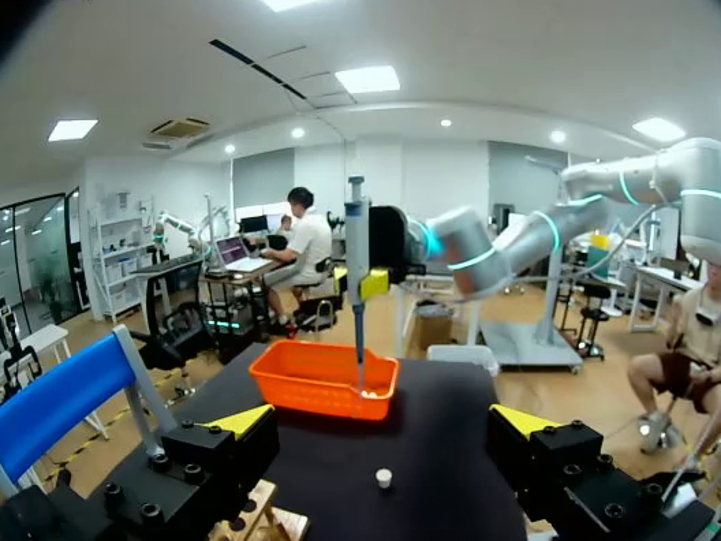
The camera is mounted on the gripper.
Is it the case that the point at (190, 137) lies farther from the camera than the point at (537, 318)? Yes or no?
Yes.

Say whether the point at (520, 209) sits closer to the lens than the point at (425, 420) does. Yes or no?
No.

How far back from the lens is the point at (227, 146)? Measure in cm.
457 centimeters.

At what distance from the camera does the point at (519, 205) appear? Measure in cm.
472 centimeters.

